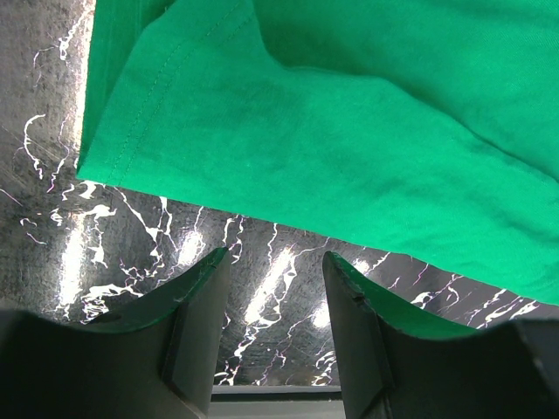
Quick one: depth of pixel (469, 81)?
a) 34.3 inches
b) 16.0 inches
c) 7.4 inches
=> c) 7.4 inches
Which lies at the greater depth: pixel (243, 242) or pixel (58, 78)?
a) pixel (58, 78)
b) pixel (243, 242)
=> b) pixel (243, 242)
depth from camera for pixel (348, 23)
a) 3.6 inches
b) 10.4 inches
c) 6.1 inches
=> c) 6.1 inches
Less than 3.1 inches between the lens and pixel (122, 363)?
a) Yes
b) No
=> a) Yes
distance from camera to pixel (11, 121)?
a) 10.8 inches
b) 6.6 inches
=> b) 6.6 inches
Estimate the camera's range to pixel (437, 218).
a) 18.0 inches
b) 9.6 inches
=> b) 9.6 inches
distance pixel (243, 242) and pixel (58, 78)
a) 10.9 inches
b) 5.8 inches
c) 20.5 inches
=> b) 5.8 inches
